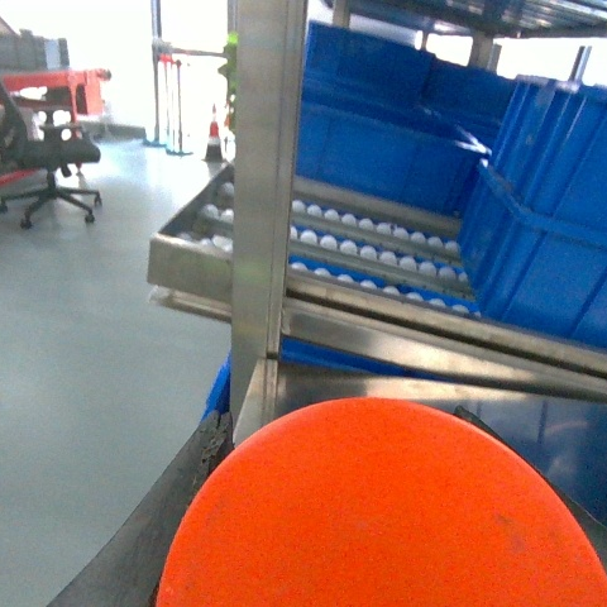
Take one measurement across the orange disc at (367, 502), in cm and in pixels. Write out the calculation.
Actual span ~ 4.8 cm
Edge pixels: (192, 502), (562, 502)
Span in pixels = 562 - 192 = 370 px
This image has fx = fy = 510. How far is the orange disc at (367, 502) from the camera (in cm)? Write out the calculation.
Depth = focal length * actual span / span in pixels = 510 * 4.8 / 370 = 6.6 cm
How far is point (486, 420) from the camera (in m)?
0.61
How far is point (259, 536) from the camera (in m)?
0.06
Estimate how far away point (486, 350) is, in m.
0.68
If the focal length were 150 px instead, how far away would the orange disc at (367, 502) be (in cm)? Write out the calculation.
Depth = focal length * actual span / span in pixels = 150 * 4.8 / 370 = 1.9 cm
